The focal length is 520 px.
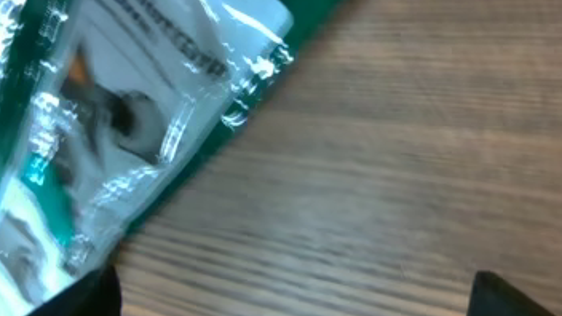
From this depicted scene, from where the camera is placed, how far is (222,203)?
0.562 ft

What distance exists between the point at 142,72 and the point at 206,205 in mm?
48

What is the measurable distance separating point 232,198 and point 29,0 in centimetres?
10.0

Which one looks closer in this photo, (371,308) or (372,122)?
(372,122)

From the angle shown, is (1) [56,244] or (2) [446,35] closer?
(2) [446,35]

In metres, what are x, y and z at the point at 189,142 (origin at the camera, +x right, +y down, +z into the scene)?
(-0.029, -0.005, 0.167)

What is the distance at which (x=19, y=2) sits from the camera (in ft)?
0.590

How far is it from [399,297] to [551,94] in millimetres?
72

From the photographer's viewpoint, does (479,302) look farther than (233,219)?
No

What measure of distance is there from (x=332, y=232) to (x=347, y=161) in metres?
0.024

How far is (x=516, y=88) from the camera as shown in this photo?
0.372 ft

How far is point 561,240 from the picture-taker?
122 mm

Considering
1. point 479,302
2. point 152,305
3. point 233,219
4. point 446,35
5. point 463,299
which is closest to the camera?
point 479,302

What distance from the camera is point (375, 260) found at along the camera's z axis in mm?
150

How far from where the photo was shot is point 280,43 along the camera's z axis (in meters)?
0.137

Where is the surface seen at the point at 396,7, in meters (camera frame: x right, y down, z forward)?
(0.028, -0.036, 0.119)

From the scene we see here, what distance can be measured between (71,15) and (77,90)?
0.027m

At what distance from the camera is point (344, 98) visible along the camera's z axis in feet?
0.443

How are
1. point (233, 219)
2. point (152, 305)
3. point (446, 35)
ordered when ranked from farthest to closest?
point (152, 305)
point (233, 219)
point (446, 35)

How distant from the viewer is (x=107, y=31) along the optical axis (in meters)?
0.165

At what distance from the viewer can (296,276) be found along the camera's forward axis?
0.167 meters

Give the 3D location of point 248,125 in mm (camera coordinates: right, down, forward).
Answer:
(-10, -10, 154)

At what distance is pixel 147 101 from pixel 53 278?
0.107 meters
